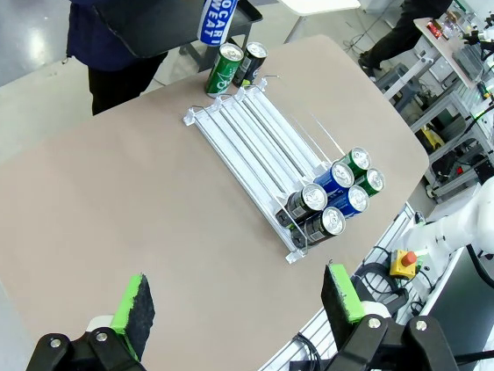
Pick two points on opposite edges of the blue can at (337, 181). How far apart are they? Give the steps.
Real span ≈ 4.8 cm
Endpoints: (328, 170), (345, 190)
Apparent span = √((345 − 328)² + (190 − 170)²) = 26 px
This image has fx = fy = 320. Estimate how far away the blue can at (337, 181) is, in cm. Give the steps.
Depth = focal length × real span ÷ apparent span = 320 × 4.8 ÷ 26 = 59.1 cm
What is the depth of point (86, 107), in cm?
161.7
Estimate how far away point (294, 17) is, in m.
2.531
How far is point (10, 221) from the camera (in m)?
0.491
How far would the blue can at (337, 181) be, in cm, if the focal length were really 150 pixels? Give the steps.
Depth = focal length × real span ÷ apparent span = 150 × 4.8 ÷ 26 = 27.7 cm
